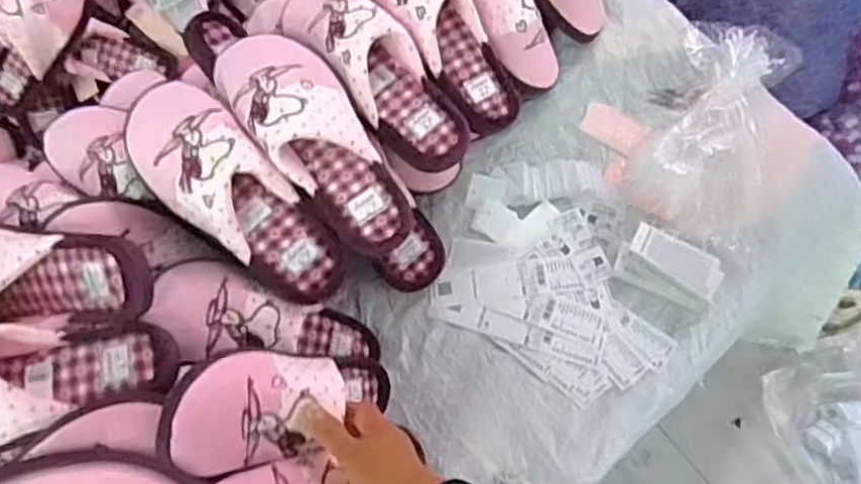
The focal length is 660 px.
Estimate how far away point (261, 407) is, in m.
0.554
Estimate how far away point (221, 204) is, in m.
0.557
